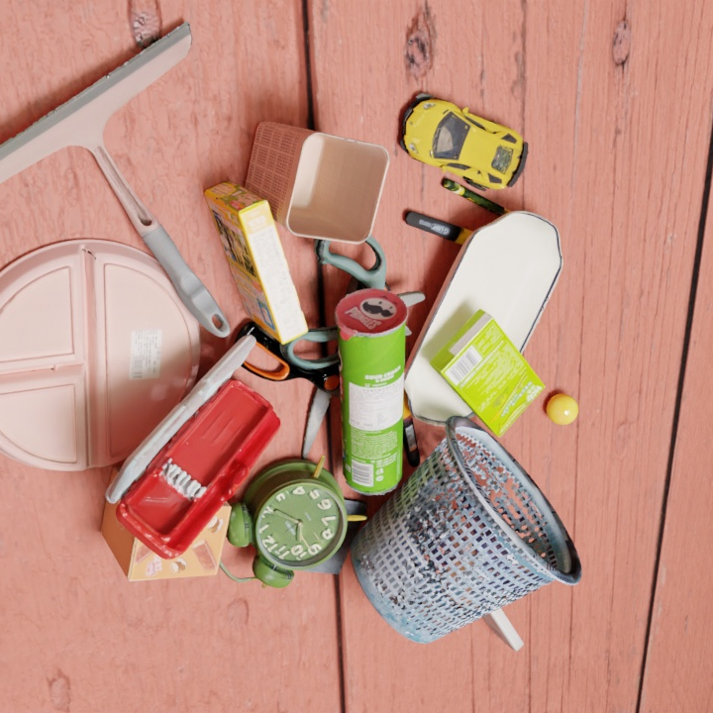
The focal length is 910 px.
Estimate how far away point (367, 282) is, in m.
0.917
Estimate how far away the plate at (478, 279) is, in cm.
103.6
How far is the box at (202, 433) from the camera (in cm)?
84.1
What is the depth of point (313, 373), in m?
0.966
